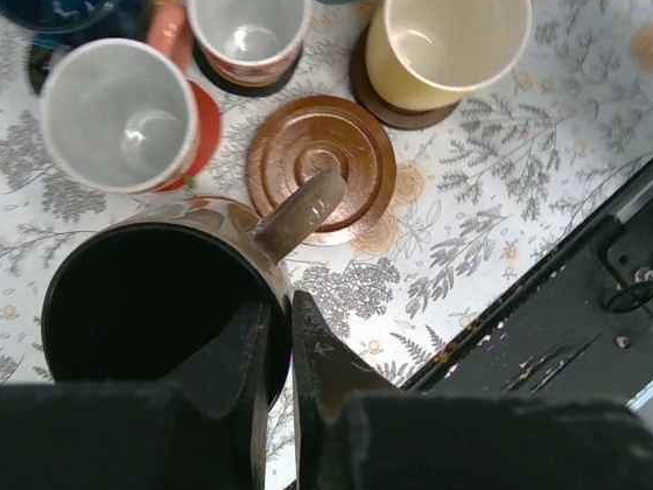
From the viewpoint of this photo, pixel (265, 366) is 3.9 inches away.
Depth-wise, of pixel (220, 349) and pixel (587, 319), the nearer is pixel (220, 349).
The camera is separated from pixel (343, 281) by 15.1 inches.
